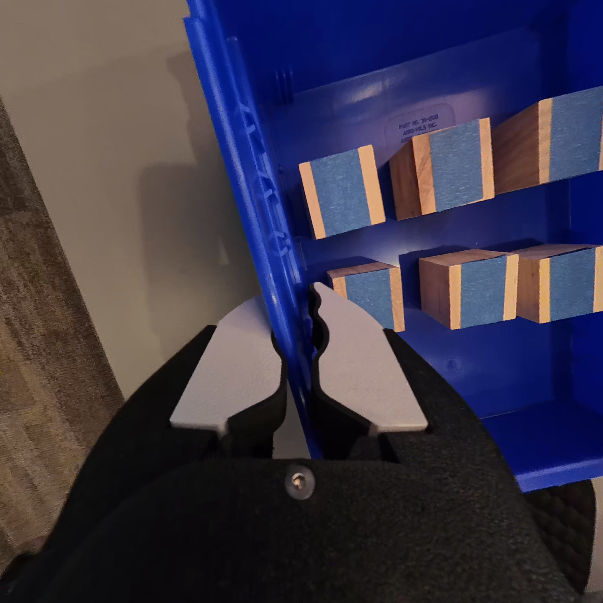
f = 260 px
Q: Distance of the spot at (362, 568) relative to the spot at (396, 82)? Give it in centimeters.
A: 21.4 centimeters
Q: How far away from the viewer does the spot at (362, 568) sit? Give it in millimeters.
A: 40 millimeters
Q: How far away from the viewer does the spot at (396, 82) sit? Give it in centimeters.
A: 15.5 centimeters
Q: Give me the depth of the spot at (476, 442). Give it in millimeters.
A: 61 millimeters
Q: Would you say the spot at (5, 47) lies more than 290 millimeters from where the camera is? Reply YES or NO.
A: NO
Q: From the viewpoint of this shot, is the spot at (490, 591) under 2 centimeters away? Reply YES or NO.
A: NO
